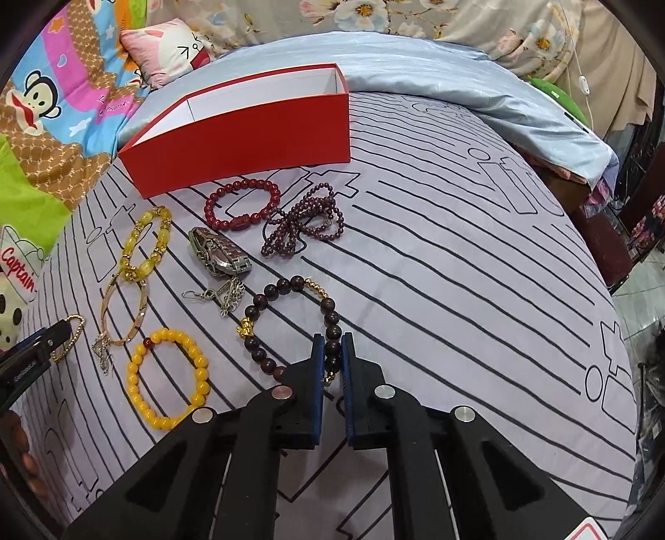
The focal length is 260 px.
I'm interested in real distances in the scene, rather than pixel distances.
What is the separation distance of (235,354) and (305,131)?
0.559 ft

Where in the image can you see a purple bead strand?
(299,224)

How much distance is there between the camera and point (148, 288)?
15.4 cm

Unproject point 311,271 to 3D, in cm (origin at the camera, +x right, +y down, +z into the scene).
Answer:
(-1.3, -0.5, 15.3)

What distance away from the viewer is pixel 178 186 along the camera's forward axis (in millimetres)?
211

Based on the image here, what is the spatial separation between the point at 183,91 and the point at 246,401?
2.099 feet

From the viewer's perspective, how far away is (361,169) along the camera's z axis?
20.4 centimetres

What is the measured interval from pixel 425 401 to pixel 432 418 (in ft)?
0.165

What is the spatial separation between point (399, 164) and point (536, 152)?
36.8 centimetres

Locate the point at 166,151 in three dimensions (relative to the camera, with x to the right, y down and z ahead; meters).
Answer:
(-0.151, -0.115, 0.174)

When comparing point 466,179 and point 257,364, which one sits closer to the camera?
point 257,364

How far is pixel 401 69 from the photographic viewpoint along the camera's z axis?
0.358m

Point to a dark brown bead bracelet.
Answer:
(285, 286)

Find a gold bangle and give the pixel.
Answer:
[143,307]

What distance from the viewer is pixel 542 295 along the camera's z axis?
12.9 cm

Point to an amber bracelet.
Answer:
[164, 232]

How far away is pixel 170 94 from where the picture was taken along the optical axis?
0.410 metres

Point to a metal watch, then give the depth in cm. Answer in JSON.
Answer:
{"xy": [216, 253], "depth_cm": 15.1}

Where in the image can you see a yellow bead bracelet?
[198, 366]

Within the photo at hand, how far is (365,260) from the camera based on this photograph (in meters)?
0.154

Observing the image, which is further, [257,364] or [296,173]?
[296,173]

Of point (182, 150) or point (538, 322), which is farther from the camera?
point (182, 150)

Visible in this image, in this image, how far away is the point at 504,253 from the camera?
0.488 ft
